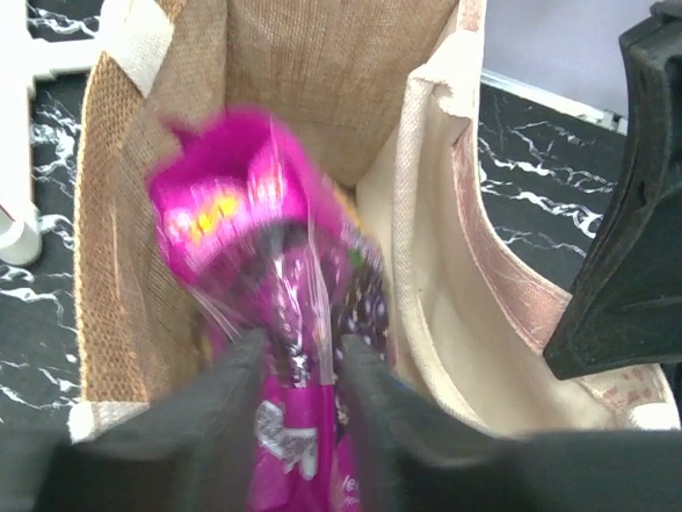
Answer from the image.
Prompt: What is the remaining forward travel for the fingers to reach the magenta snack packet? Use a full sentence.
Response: The forward offset of the magenta snack packet from the gripper's fingertips along the gripper's pointing direction is 0.014 metres.

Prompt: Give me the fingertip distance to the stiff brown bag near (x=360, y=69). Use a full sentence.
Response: The Euclidean distance from the gripper fingertips to the stiff brown bag near (x=360, y=69) is 0.228 metres.

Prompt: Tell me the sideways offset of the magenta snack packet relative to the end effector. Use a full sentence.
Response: The lateral move that lines the hand up with the magenta snack packet is 0.008 metres to the left.

